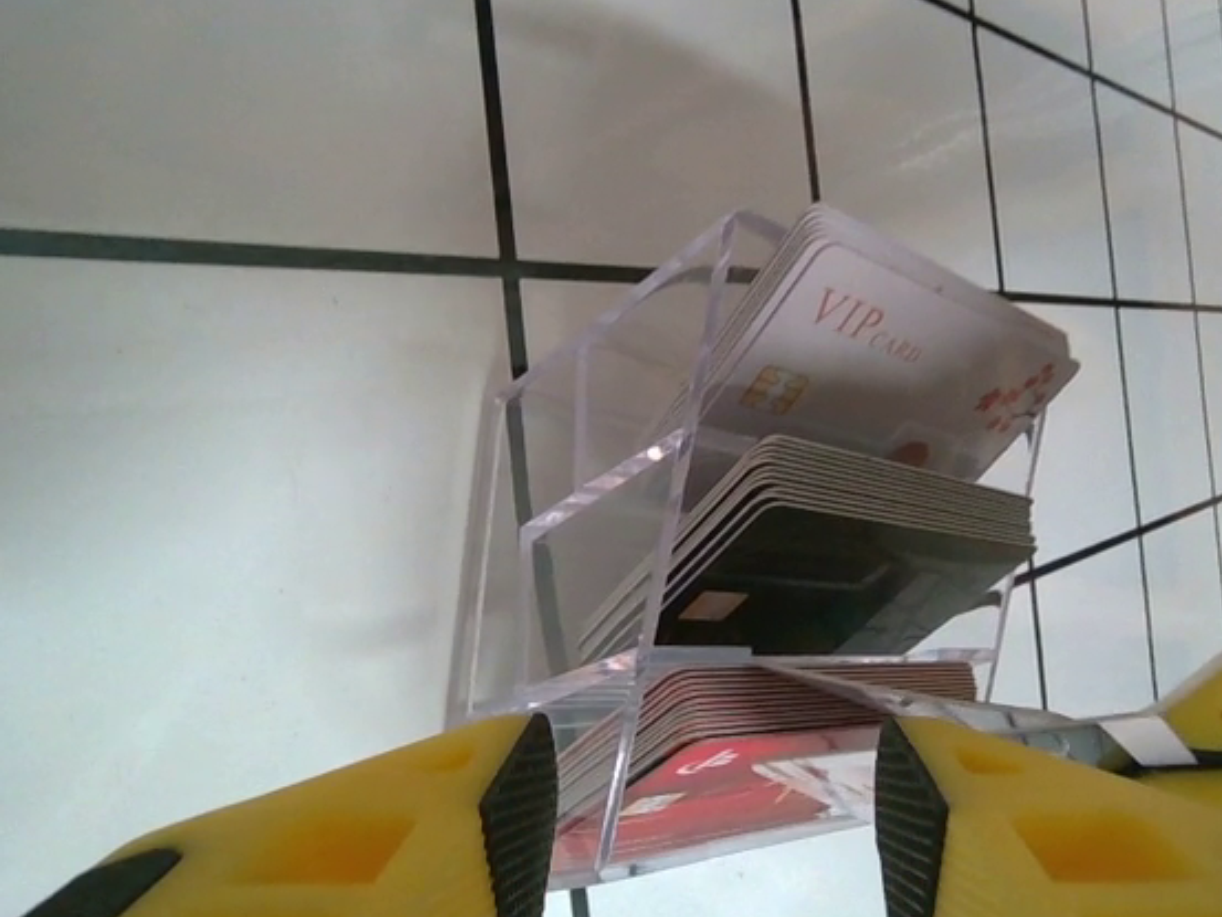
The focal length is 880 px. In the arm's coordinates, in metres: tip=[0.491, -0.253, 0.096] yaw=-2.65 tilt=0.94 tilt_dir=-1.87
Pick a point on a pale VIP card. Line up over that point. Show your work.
Pale VIP card: at (867, 361)
Going straight down, the gripper lands at: (383, 680)
Gap right in the image ≈ 0.058 m
Gap up in the image ≈ 0.057 m
Image right, in the arm's axes = (cos(yaw), sin(yaw)) = (cos(-2.65), sin(-2.65)) = (-0.882, -0.472)
Image up, in the arm's axes = (-sin(yaw), cos(yaw)) = (0.472, -0.882)
Move = gap right × image right + gap up × image up = 0.058 × (-0.882, -0.472) + 0.057 × (0.472, -0.882) = (-0.024, -0.078) m
Goal = tip + move = (0.491, -0.253) + (-0.024, -0.078) = (0.467, -0.331) m
Distance to move = √((-0.024)² + (-0.078)²) = 0.082 m
Lined up already (within 0.02 m)? 0.082 ≥ 0.02, so no
